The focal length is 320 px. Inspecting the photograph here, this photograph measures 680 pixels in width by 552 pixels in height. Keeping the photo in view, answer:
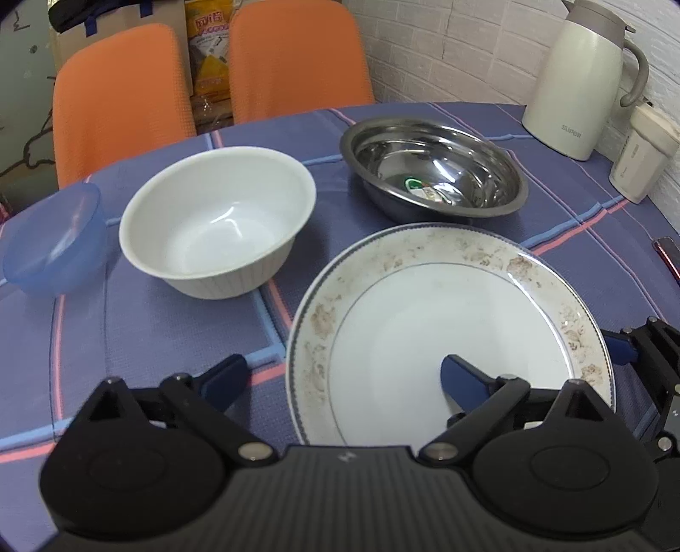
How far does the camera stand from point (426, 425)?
138 mm

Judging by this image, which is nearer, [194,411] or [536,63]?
[194,411]

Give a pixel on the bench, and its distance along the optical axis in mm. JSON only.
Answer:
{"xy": [149, 340], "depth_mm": 153}

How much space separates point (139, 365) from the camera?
0.467ft

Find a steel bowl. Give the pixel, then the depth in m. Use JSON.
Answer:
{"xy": [434, 168], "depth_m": 0.247}

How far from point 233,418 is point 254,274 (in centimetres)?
7.1

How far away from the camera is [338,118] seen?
33.3cm

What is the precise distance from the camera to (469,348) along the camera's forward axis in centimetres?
16.6

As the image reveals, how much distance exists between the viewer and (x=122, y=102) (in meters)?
0.470

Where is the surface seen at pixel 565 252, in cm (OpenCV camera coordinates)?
(18.8, -2.6, 22.9)

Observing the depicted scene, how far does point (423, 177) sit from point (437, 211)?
8.0 cm

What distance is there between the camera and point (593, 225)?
0.863 ft

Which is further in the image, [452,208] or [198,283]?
[452,208]

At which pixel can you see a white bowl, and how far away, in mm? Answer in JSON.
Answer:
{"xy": [217, 221], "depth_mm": 204}

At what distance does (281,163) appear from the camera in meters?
0.186

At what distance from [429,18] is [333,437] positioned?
91.9 cm

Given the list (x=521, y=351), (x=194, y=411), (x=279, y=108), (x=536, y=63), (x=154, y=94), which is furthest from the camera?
(x=279, y=108)

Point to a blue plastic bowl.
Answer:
(55, 242)

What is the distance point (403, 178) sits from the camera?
0.800 feet

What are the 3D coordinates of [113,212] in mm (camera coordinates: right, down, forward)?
(-206, -60, 214)

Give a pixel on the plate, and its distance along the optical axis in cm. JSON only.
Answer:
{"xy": [451, 336], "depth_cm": 16.9}

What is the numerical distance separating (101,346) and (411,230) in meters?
0.201
